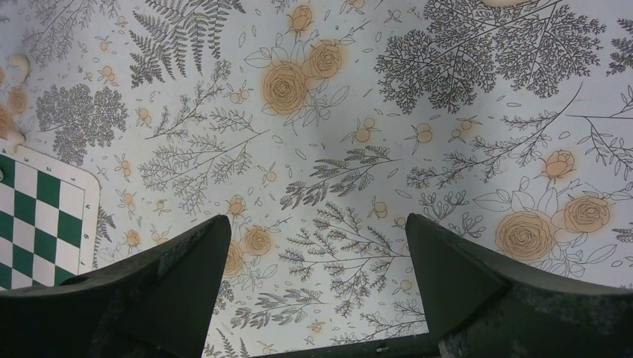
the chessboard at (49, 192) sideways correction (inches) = left 12.5
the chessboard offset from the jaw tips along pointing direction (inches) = 6.0
